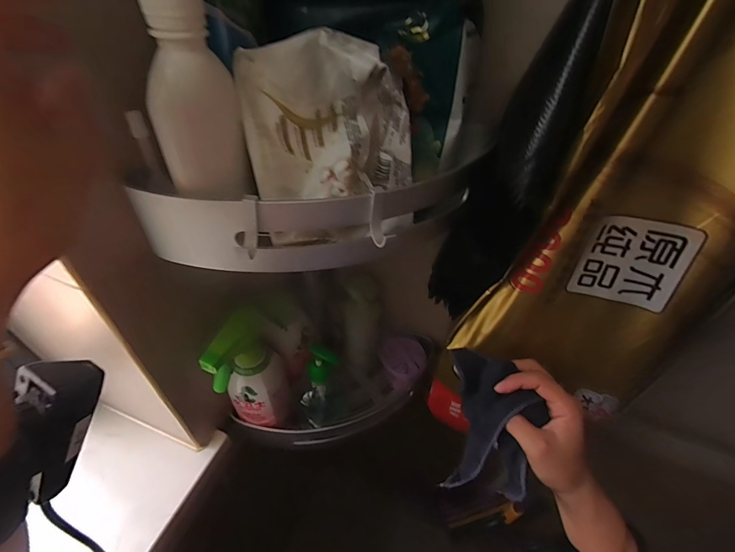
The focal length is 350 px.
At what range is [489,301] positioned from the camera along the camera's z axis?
1.171 ft

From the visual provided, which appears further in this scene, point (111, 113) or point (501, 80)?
point (501, 80)

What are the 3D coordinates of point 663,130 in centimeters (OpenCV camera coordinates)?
(20.4, -10.0, 24.3)

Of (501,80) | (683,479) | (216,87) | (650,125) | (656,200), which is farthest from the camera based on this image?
(683,479)

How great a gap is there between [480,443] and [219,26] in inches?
15.52

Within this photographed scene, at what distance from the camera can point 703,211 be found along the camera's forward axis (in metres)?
0.256

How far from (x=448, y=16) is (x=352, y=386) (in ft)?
1.630

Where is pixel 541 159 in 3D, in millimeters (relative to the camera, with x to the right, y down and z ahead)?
(128, -85, 259)

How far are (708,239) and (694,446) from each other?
0.442 metres

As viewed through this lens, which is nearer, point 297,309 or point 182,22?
point 182,22

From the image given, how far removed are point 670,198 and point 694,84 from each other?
3.06 inches

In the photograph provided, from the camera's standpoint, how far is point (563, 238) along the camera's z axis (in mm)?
295

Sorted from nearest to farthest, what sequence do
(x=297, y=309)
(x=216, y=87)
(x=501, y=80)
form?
(x=216, y=87)
(x=501, y=80)
(x=297, y=309)

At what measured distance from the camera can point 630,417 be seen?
1.739 ft

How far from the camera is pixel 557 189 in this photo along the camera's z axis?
26.0 centimetres

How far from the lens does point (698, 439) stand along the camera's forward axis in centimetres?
51.0

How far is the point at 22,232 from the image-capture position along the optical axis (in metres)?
0.129

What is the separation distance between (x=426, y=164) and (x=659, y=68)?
0.520 ft

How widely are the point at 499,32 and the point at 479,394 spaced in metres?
0.336

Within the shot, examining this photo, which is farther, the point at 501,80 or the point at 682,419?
the point at 682,419

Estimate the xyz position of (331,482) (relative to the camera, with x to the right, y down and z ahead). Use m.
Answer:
(-0.083, 0.473, 0.807)

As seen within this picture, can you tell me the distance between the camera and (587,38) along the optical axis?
22.4cm

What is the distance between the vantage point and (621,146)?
0.251m
